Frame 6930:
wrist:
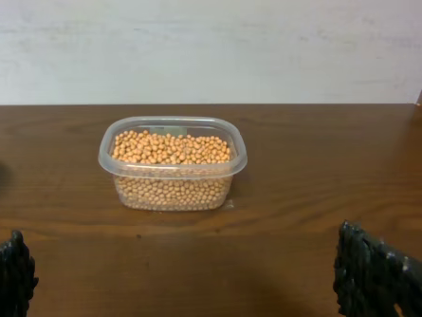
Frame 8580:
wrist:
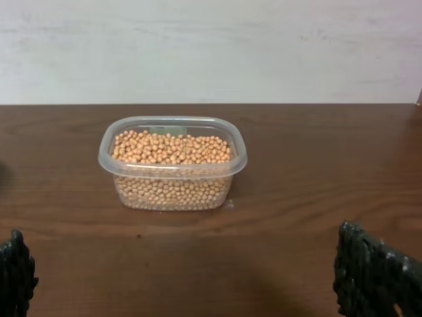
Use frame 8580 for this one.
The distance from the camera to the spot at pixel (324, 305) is 27.2cm.
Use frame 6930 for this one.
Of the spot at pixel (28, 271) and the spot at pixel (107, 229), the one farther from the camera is the spot at pixel (107, 229).
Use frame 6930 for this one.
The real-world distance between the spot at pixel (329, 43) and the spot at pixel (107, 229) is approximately 51.8cm.
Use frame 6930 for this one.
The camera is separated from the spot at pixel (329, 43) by 59.3cm.
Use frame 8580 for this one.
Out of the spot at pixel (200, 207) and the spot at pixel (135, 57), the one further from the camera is the spot at pixel (135, 57).
